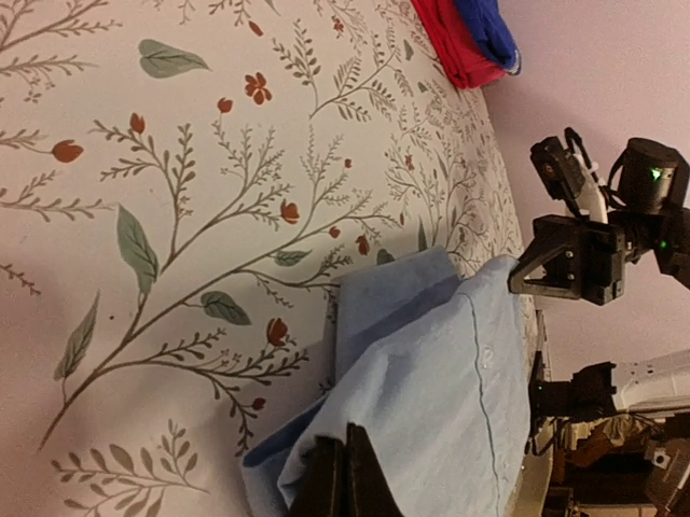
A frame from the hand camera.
Measured from the camera, pixel x=323, y=334 is 16.9 cm away.
Given pixel x=143, y=110 and pixel x=605, y=464, the farther one from the lens is pixel x=605, y=464.
The image puts pixel x=219, y=89 at a depth of 13.8 cm.
The distance between the lens and pixel x=580, y=361 is 69.6 cm.
The camera depth at pixel x=432, y=68 is 35.6 cm.
Measured in 3D, the distance from pixel x=605, y=464 to pixel x=323, y=334 is 464.8 cm.
In this image, the depth of pixel x=155, y=129 is roughly 11.4 cm.
